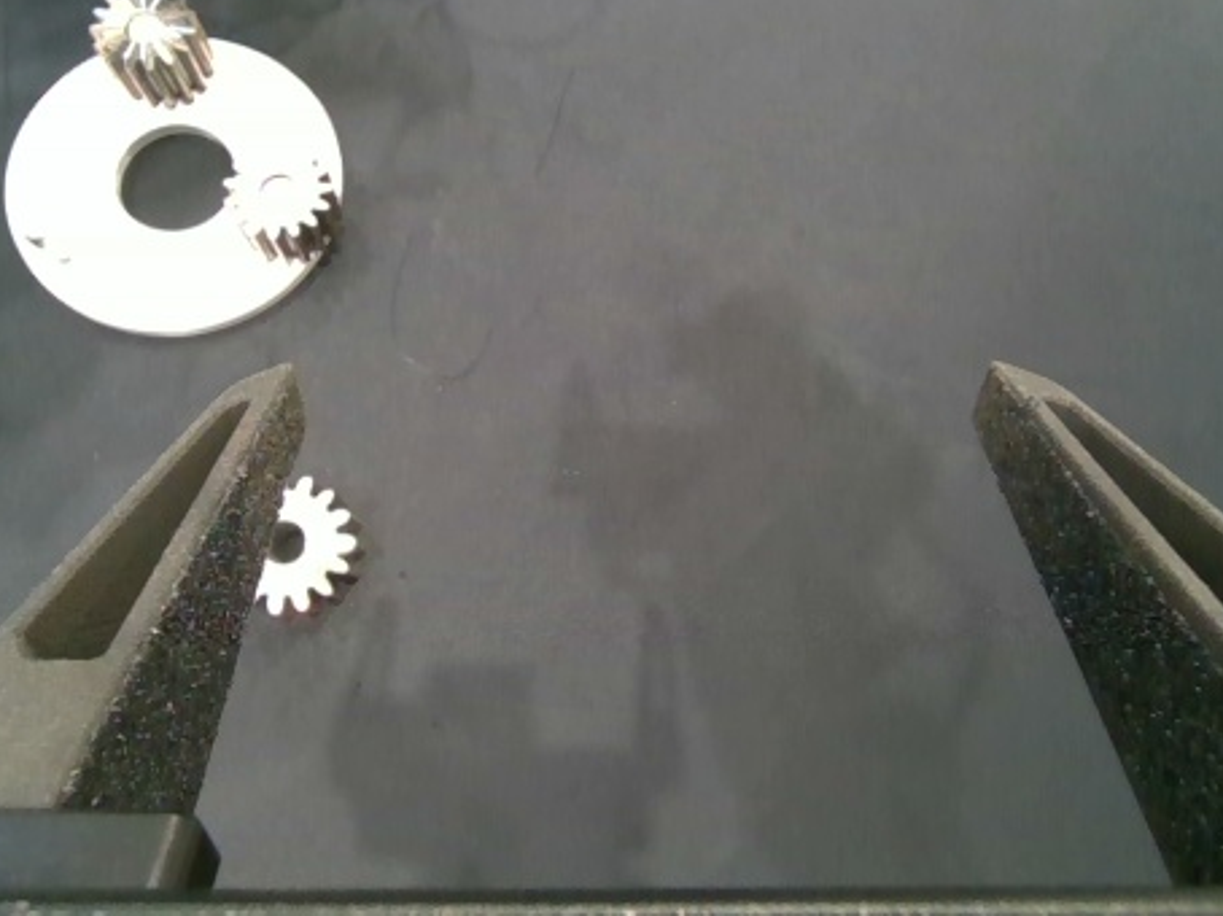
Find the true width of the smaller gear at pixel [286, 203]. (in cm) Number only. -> 3.9
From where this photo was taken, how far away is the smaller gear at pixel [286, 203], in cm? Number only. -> 34.7
